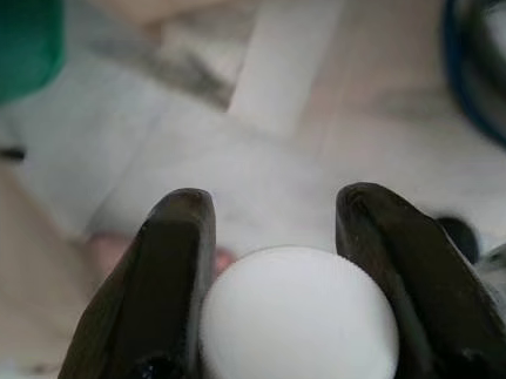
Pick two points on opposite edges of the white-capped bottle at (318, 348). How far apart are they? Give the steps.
Real size ~ 2.6 cm
Opposite edges: (201, 348), (398, 348)
Size in the image = 398 - 201 = 197 px
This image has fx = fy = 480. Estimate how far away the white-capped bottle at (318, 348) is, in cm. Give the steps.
Distance from the camera = focal length * real size / size in the image = 480 * 2.6 / 197 = 6.3 cm
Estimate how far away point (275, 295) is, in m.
0.07
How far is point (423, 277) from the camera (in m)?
0.06
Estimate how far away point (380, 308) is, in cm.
6.7
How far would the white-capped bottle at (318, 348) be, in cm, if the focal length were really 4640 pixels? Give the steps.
Distance from the camera = focal length * real size / size in the image = 4640 * 2.6 / 197 = 61.2 cm
